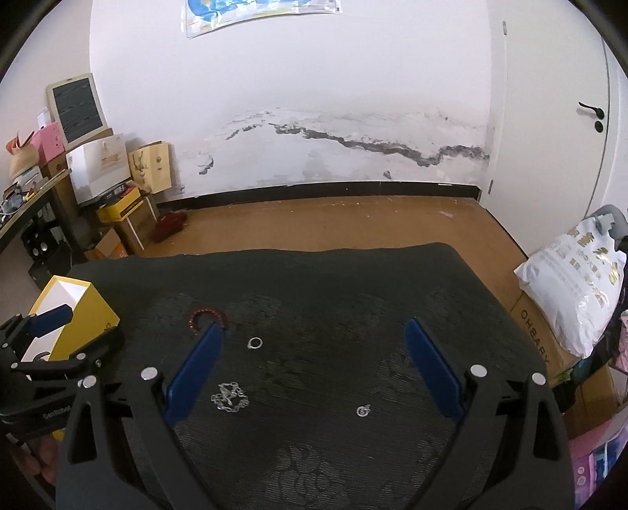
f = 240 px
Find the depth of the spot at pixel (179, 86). It's about 1061 millimetres away.
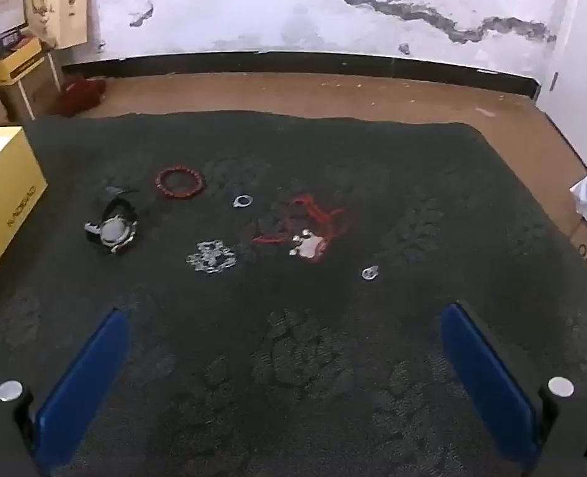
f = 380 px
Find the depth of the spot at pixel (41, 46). It's about 1203 millimetres away.
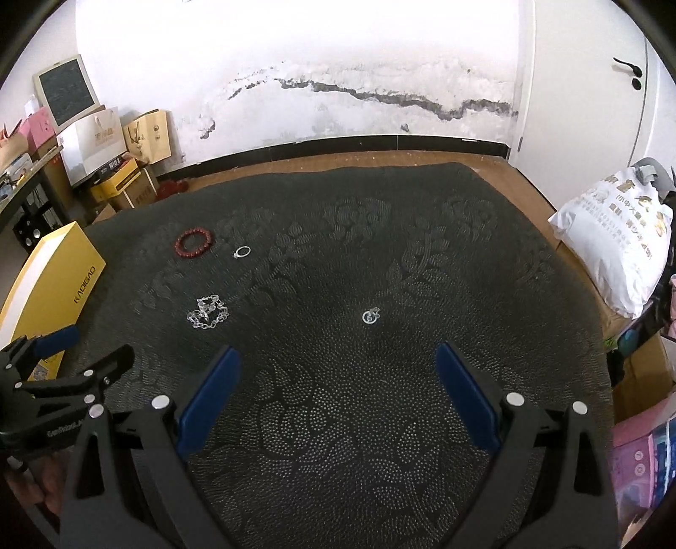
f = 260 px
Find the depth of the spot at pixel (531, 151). It's about 1111 millimetres away.
